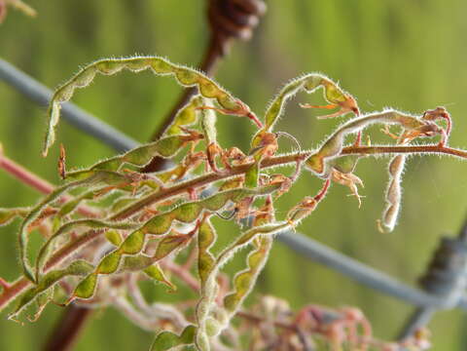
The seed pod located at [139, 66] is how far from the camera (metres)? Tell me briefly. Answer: The seed pod located at [139, 66] sits 0.145m from the camera.
